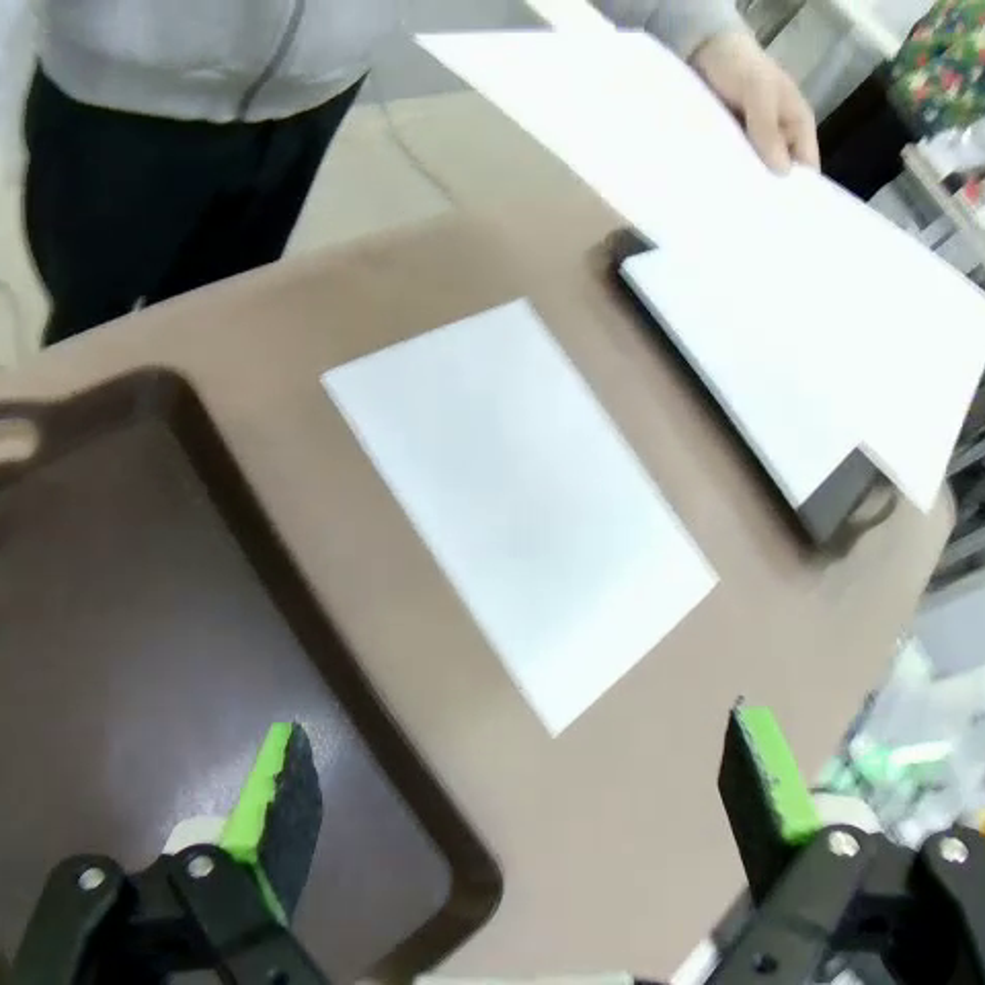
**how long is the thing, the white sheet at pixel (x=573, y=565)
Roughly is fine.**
The maximum extent of the white sheet at pixel (x=573, y=565) is roughly 298 millimeters.

